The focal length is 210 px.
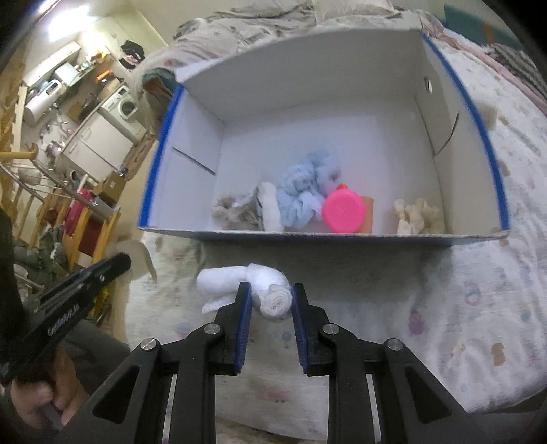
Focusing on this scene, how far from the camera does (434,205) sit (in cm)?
18.8

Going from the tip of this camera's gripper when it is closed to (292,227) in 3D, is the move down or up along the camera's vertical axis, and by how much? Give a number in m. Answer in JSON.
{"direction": "up", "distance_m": 0.047}

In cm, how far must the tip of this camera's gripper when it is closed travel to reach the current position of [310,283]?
10.0

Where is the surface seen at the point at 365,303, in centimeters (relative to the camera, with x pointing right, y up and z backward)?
(9.4, -6.7, -18.9)

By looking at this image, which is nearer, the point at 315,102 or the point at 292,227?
the point at 292,227

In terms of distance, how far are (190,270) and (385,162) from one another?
0.30 m

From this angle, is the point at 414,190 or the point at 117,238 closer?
the point at 414,190

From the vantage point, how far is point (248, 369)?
7.78 inches

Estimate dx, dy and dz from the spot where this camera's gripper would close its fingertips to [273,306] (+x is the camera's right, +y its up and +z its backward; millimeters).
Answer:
(0, 1, 27)

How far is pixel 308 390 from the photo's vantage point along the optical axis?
0.17m

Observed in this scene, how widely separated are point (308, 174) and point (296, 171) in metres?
0.01

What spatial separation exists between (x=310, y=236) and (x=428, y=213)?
14.4 cm

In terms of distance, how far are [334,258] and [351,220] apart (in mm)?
47

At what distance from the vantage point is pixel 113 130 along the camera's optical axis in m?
1.86

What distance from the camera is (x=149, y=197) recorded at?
0.698ft

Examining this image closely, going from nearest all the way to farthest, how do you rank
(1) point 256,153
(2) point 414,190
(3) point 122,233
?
1. (2) point 414,190
2. (1) point 256,153
3. (3) point 122,233

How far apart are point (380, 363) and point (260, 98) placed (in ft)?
1.13

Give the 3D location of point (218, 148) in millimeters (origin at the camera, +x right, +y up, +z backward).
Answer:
(-92, 151, -328)

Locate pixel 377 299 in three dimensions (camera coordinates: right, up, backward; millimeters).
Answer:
(106, -63, -186)

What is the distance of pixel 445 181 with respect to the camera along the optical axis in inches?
6.71

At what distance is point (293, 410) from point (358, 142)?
323 millimetres

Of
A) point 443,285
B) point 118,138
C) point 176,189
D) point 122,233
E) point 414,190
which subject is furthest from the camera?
point 118,138

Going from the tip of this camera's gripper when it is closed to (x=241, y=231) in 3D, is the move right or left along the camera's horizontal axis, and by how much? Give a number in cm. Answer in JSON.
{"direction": "left", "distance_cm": 2.2}

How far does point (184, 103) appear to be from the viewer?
24.3cm

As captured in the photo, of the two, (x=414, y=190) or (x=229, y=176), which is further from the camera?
(x=229, y=176)

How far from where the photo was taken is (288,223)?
9.09 inches

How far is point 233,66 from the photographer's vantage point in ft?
0.68
